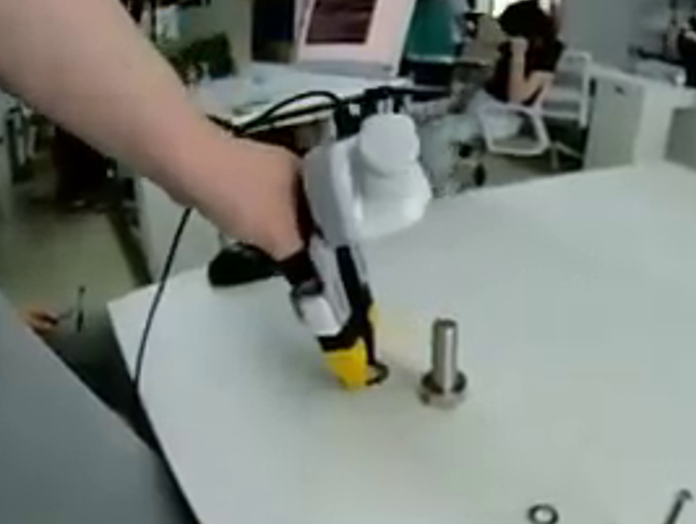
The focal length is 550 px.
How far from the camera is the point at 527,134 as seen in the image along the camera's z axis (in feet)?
8.573

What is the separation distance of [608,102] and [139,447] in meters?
3.611

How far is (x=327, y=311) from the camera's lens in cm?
36.7

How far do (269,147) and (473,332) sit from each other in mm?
259

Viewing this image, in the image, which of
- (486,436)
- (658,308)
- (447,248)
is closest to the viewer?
(486,436)

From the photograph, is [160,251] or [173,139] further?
[160,251]

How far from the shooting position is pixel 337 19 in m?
0.909

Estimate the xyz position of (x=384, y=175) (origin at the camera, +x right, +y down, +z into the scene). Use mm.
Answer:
(20, -50, 322)

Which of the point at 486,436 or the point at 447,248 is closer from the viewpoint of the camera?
the point at 486,436

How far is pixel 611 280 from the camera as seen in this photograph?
0.578 meters

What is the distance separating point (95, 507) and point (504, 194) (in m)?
0.755

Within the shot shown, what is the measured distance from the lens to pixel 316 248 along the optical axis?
35.5cm

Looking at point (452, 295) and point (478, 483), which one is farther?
point (452, 295)

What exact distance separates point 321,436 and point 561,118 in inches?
144.95

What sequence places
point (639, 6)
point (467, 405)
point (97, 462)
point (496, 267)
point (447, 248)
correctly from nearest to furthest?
point (97, 462)
point (467, 405)
point (496, 267)
point (447, 248)
point (639, 6)

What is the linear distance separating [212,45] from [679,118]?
313.7 cm

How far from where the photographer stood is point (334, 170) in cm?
33.1

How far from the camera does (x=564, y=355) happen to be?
449 millimetres

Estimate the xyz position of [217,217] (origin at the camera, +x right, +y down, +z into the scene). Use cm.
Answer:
(-8.3, -3.0, 34.4)

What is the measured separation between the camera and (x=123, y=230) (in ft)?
10.359

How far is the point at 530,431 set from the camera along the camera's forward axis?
36.7cm

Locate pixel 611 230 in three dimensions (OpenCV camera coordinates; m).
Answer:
(0.368, -0.055, 0.723)

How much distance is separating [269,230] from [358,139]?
0.258 ft
